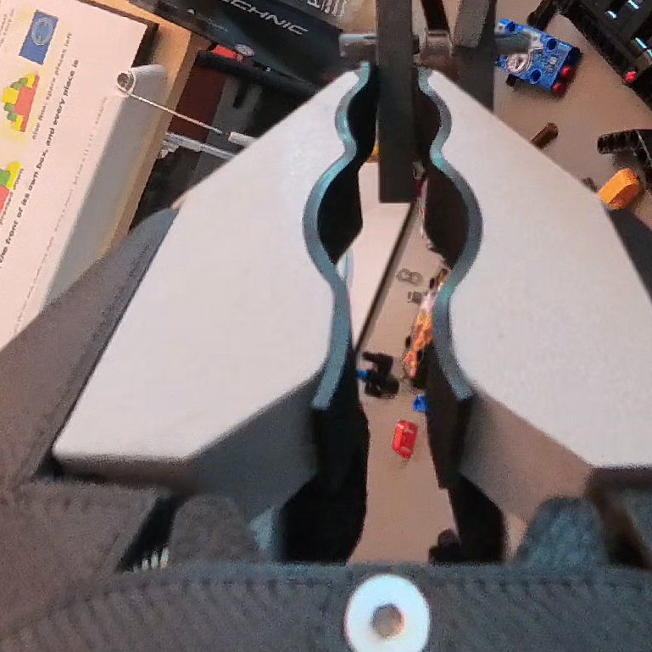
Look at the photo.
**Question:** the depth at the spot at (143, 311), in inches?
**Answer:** 3.3 in

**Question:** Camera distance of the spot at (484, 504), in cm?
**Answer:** 25.7 cm

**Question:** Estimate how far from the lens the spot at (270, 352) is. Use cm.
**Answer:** 7.8 cm

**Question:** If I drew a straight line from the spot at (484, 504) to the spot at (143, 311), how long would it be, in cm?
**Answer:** 19.9 cm

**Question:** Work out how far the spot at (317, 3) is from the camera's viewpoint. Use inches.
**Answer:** 12.6 in

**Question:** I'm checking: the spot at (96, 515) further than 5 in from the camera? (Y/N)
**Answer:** N

